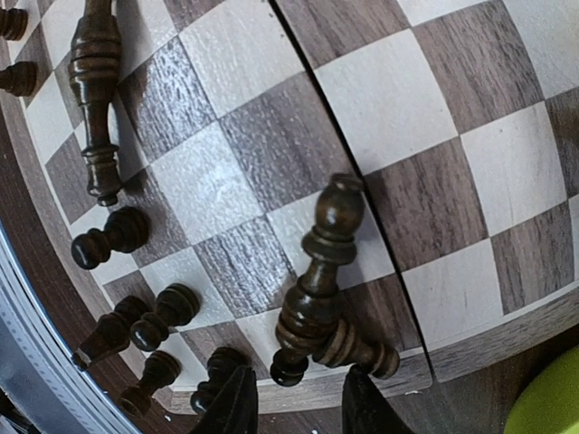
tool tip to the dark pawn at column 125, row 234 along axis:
1.9 cm
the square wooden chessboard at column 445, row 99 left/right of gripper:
right
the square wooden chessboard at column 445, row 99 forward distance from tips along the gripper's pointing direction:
1.2 cm
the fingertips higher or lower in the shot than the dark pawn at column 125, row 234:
lower
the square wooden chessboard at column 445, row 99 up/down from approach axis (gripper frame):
8.6 cm up
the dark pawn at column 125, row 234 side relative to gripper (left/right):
left
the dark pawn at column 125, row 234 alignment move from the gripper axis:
5.8 cm left, 4.4 cm up
